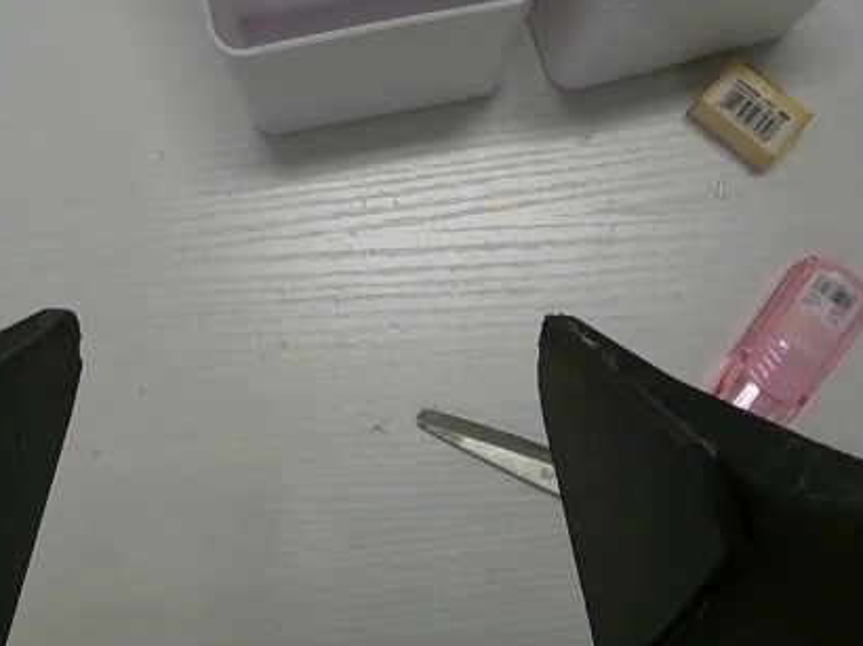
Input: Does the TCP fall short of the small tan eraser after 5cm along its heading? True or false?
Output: True.
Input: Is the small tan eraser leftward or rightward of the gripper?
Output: Right.
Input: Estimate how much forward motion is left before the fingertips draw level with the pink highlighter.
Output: 6.0cm.
